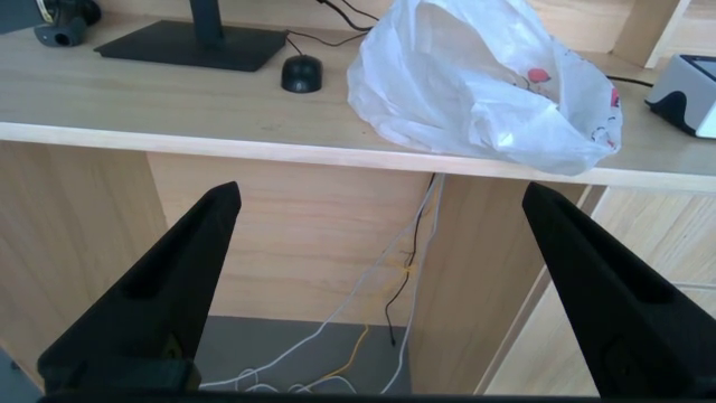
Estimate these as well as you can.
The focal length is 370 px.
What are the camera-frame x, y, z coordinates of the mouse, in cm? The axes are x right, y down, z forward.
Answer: [-6.6, -17.0, 45.2]
